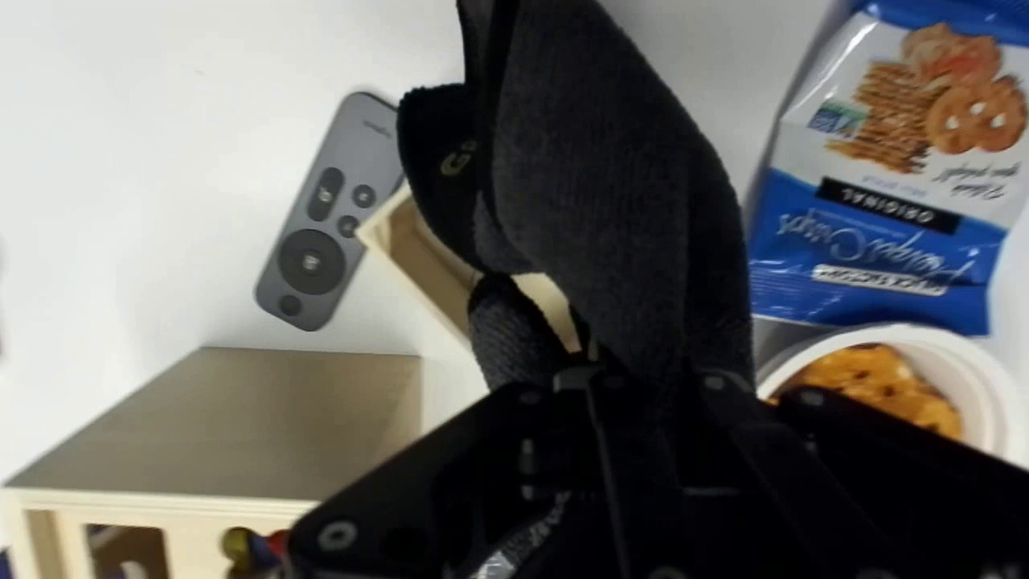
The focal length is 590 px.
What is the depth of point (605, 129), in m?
0.136
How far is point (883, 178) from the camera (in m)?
0.304
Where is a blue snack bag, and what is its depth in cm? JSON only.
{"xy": [891, 206], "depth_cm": 30.5}
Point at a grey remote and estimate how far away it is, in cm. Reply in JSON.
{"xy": [355, 175], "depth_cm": 32.1}
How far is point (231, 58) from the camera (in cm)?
31.1
